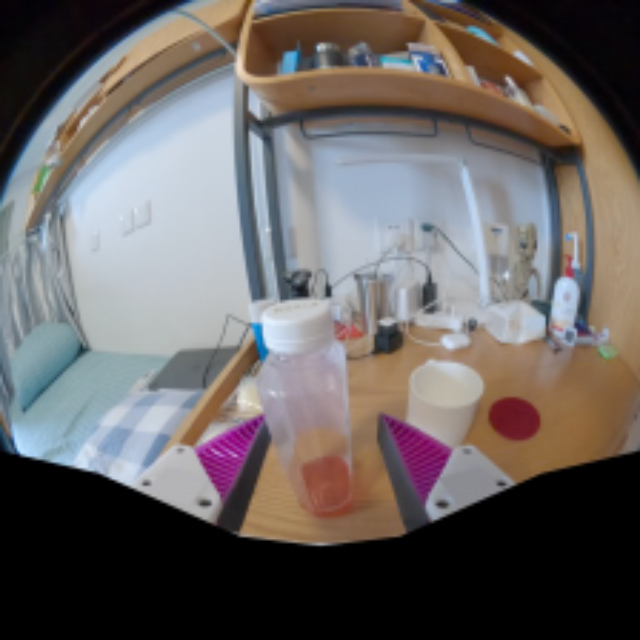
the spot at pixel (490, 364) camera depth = 35.8 centimeters.
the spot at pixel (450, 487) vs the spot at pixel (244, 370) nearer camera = The spot at pixel (450, 487).
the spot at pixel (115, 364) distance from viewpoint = 74.8 centimeters.
